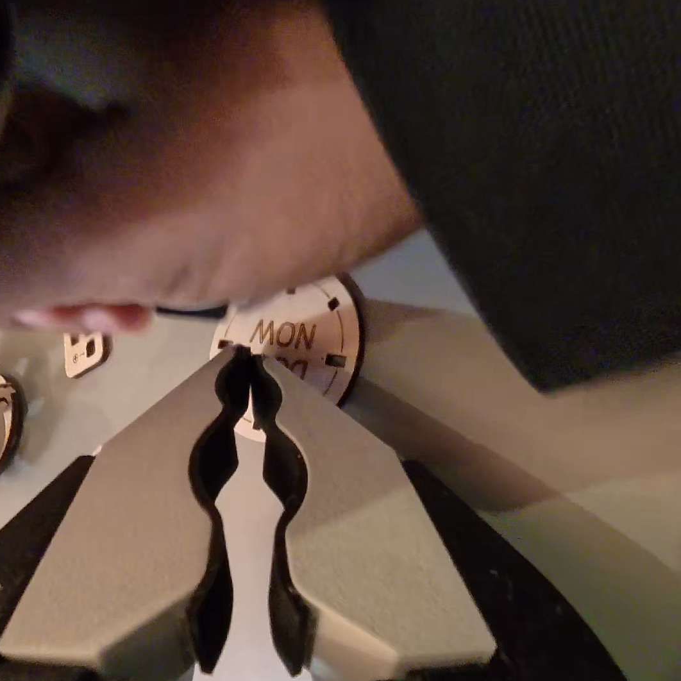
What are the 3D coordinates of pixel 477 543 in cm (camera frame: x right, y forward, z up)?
(2.0, 8.0, -3.2)

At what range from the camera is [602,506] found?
106mm

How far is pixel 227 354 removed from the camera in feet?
0.418

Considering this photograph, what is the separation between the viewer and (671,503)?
0.102 metres

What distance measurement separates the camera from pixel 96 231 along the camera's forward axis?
8.0 centimetres

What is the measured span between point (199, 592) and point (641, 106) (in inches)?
3.07

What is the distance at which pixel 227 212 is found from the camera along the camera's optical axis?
0.281 feet

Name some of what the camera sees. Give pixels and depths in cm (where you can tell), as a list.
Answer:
- grey table [145,390]
- dark sleeve [578,70]: 6.6 cm
- round lettered wooden disc [311,330]: 14.8 cm

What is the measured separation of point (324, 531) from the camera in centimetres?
7.9

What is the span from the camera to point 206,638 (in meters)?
0.063

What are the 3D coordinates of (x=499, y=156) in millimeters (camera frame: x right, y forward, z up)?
(18, 73, 22)

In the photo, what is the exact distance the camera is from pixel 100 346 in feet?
0.630
